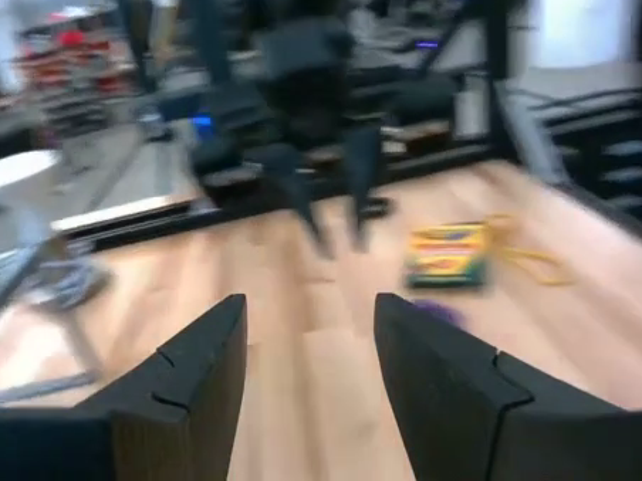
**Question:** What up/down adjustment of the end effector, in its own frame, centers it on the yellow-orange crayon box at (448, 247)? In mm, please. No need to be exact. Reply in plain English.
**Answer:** Go 117 mm down.

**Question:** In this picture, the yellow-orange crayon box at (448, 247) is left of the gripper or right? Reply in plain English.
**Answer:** The answer is right.

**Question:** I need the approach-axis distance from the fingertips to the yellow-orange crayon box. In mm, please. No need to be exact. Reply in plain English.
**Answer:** Close to 330 mm.

